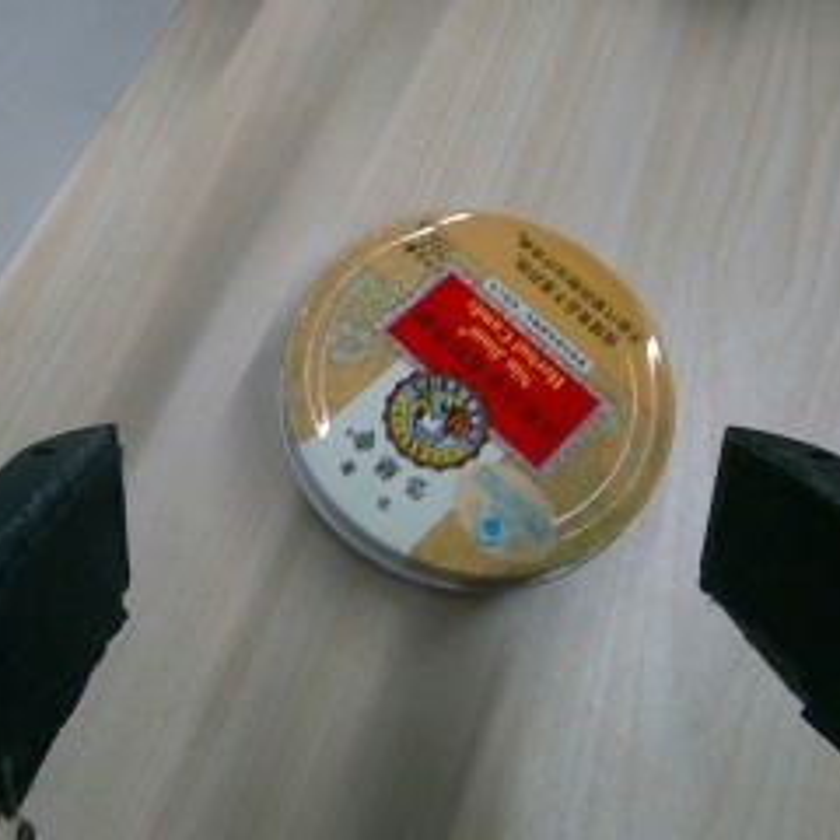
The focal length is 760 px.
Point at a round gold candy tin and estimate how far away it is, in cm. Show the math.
Location: (481, 390)
Endpoints: (285, 402), (673, 402)
Span in the image = 673 - 285 = 388 px
Actual span: about 6.9 cm
Distance = focal length * actual span / span in the image = 760 * 6.9 / 388 = 13.5 cm
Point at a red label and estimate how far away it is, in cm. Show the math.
Location: (456, 334)
Endpoints: (421, 300), (568, 434)
Span in the image = sqrt((568 - 421)^2 + (434 - 300)^2) = 199 px
Actual span: about 3.6 cm
Distance = focal length * actual span / span in the image = 760 * 3.6 / 199 = 13.7 cm
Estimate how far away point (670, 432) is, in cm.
13.4
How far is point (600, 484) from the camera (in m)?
0.13
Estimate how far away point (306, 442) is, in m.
0.13
